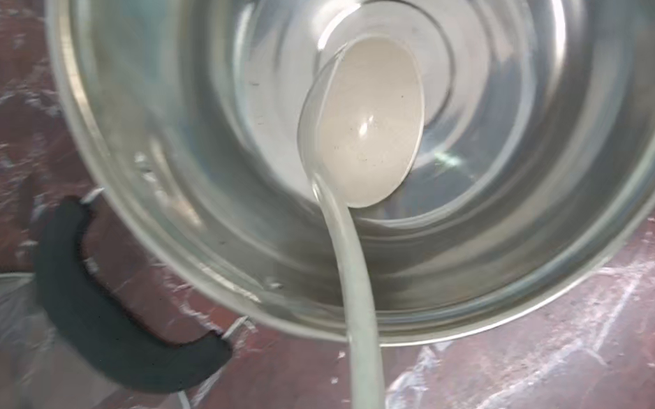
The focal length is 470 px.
Input: So how far away from us is point [343, 155] in this picture? Give it in cm. Answer in a sentence.
Output: Point [343, 155] has a depth from the camera of 25.3 cm.
Input: So how far away from us is the cream spoon near [364, 128] in this picture? Give it in cm. Answer in a sentence.
Output: The cream spoon near [364, 128] has a depth from the camera of 25.7 cm.
Input: So how far away from us is point [50, 103] in this picture? Give it in cm. Answer in a sentence.
Output: Point [50, 103] has a depth from the camera of 32.1 cm.
Input: So how far away from us is point [193, 49] in this picture? Give it in cm. Answer in a sentence.
Output: Point [193, 49] has a depth from the camera of 25.1 cm.
Input: So how far away from us is point [365, 153] in this picture? Give it in cm. Answer in a sentence.
Output: Point [365, 153] has a depth from the camera of 26.1 cm.
Input: So how far away from us is point [454, 43] in this picture? Give it in cm. Answer in a sentence.
Output: Point [454, 43] has a depth from the camera of 28.5 cm.
